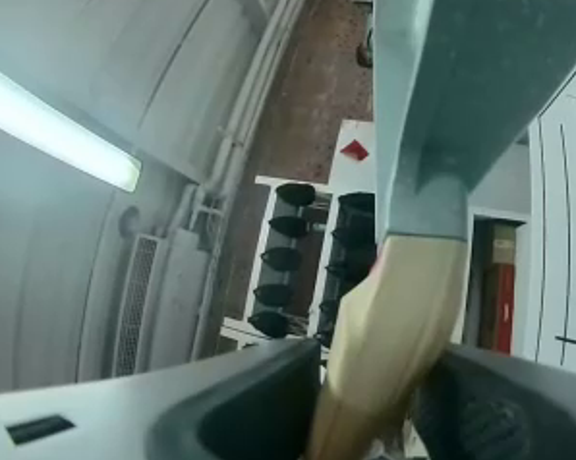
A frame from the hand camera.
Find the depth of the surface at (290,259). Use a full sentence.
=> The surface at (290,259) appears at a camera distance of 173.7 cm.
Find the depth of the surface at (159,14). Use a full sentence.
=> The surface at (159,14) appears at a camera distance of 176.1 cm.
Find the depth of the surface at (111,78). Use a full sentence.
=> The surface at (111,78) appears at a camera distance of 162.2 cm.
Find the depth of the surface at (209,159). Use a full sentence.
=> The surface at (209,159) appears at a camera distance of 257.1 cm.
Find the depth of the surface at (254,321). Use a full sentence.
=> The surface at (254,321) appears at a camera distance of 173.0 cm.
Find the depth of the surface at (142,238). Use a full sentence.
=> The surface at (142,238) appears at a camera distance of 196.9 cm.
